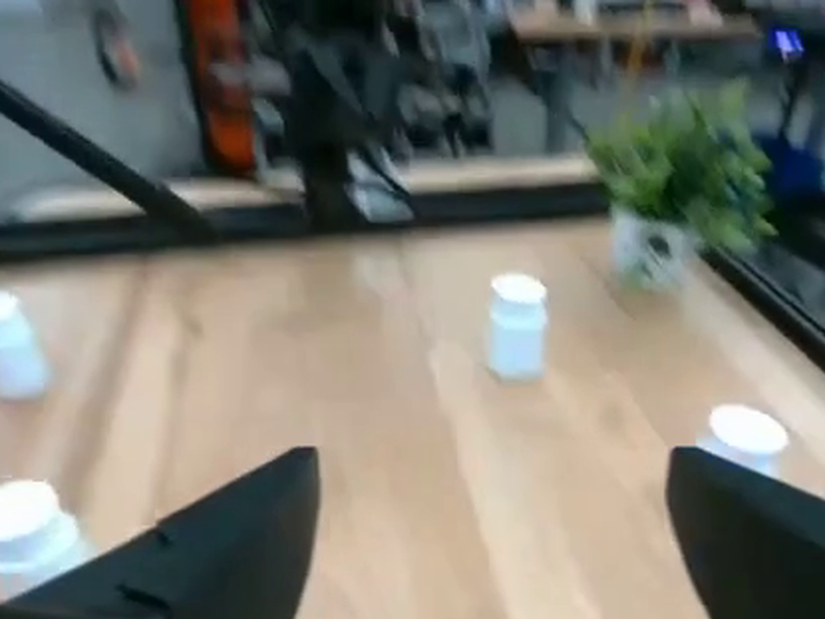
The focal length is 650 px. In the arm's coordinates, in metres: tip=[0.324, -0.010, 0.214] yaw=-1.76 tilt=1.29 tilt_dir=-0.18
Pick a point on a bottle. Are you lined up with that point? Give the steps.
Bottle: pixel (24, 534)
Spot straight below the gripper: below the picture
Offset right in the picture ≈ -0.197 m
Offset up in the picture ≈ 0.108 m
Picture right, in the arm's axes = (cos(yaw), sin(yaw)) = (cos(-1.76), sin(-1.76)) = (-0.188, -0.982)
Picture up, in the arm's axes = (-sin(yaw), cos(yaw)) = (0.982, -0.188)
Move = offset right * picture right + offset up * picture up = -0.197 * (-0.188, -0.982) + 0.108 * (0.982, -0.188) = (0.143, 0.173) m
New position = tip + move = (0.324, -0.010) + (0.143, 0.173) = (0.467, 0.163) m
Length of the move = sqrt(0.143^2 + 0.173^2) = 0.224 m
Lined up (within 0.02 m)? 0.224 >= 0.02, so no
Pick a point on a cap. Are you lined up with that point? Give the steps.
Cap: pixel (746, 428)
Spot straight below the gripper: below the picture
Offset right in the picture ≈ 0.155 m
Offset up in the picture ≈ 0.174 m
Picture right, in the arm's axes = (cos(yaw), sin(yaw)) = (cos(-1.76), sin(-1.76)) = (-0.188, -0.982)
Picture up, in the arm's axes = (-sin(yaw), cos(yaw)) = (0.982, -0.188)
Move = offset right * picture right + offset up * picture up = 0.155 * (-0.188, -0.982) + 0.174 * (0.982, -0.188) = (0.142, -0.185) m
New position = tip + move = (0.324, -0.010) + (0.142, -0.185) = (0.466, -0.195) m
Length of the move = sqrt(0.142^2 + (-0.185)^2) = 0.233 m
Lined up (within 0.02 m)? 0.233 >= 0.02, so no
